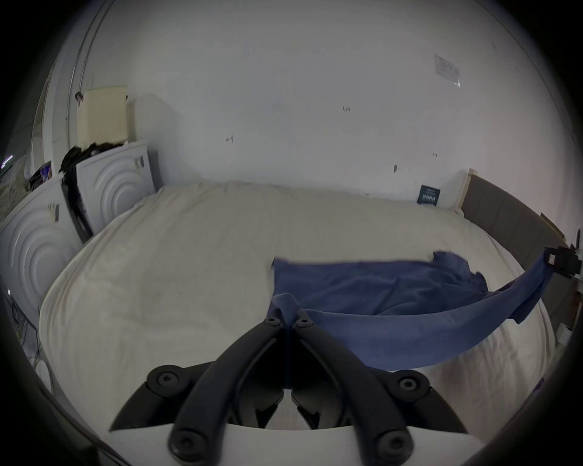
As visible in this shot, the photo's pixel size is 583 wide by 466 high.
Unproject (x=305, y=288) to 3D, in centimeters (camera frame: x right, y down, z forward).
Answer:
(2.5, 10.7, 32.5)

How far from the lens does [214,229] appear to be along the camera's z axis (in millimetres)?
499

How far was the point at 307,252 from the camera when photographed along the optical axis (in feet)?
1.428

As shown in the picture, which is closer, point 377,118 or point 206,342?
point 206,342

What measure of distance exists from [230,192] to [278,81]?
652mm

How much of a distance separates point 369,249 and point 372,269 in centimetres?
9.5

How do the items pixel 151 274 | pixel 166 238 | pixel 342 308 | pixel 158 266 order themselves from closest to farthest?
pixel 342 308
pixel 151 274
pixel 158 266
pixel 166 238

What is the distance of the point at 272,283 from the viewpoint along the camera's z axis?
342 millimetres

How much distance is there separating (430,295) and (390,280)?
109 mm

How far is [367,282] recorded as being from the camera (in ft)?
1.108

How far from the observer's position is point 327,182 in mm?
962

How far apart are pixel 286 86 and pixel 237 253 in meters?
0.878

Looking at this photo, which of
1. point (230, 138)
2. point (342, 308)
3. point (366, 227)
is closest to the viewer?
point (342, 308)

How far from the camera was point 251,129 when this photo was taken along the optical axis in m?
0.838

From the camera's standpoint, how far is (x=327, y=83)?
0.659 m

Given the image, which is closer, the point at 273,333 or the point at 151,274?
the point at 273,333

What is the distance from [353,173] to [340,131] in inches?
9.76

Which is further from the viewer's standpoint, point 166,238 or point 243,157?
point 243,157

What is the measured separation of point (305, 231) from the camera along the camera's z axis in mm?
515

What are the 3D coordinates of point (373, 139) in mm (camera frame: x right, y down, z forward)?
(451, -521, 790)

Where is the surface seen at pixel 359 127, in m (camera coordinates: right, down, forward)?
(0.360, -0.574, 0.768)

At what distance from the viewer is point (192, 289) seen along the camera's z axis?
0.308 m

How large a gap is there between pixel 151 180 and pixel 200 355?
122.4 centimetres
